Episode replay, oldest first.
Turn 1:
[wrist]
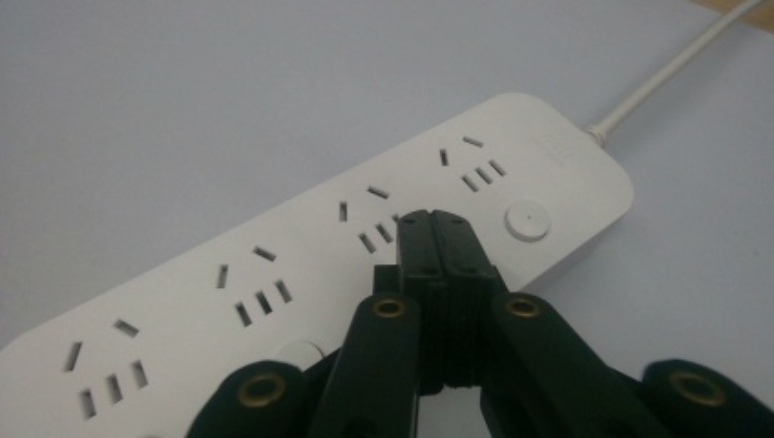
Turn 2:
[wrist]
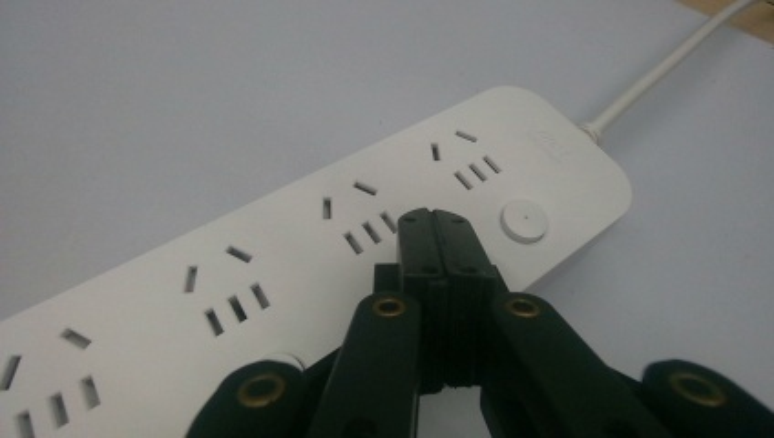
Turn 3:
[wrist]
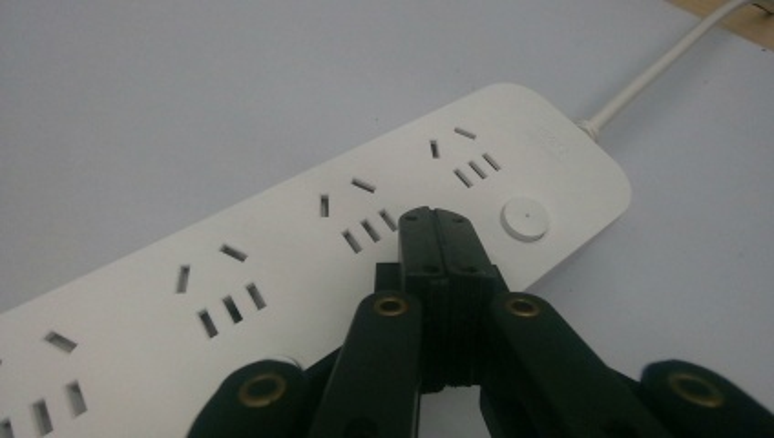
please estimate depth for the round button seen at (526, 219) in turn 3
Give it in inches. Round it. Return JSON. {"result_in": 5}
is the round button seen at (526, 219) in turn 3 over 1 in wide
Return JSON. {"result": false}
